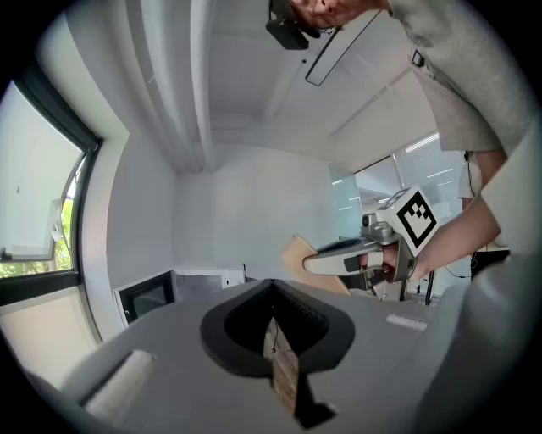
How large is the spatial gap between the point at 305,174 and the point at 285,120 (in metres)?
1.32

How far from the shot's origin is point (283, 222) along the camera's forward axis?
1703 mm

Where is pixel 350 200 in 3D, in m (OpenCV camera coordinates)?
(1.469, -0.281, 2.122)

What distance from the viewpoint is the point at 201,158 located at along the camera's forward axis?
148.3 centimetres

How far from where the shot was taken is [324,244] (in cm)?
179.9

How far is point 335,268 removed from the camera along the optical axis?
5.74 inches

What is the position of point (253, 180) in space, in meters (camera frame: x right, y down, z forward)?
(-0.233, -0.483, 1.729)

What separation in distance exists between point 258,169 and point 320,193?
1.04 metres

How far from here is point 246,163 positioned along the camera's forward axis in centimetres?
176.6

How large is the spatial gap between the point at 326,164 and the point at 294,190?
3.129 ft

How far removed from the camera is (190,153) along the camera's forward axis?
1131mm

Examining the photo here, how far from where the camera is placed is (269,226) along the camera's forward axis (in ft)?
5.40

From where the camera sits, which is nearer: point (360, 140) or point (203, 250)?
point (203, 250)

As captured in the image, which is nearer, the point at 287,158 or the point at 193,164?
the point at 193,164

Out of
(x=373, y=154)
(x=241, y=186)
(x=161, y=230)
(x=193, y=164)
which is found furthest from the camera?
(x=373, y=154)

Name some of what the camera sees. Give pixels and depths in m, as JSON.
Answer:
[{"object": "white box", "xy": [232, 278], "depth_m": 0.606}]

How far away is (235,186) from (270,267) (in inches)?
45.14

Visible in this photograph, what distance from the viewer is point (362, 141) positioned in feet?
6.56
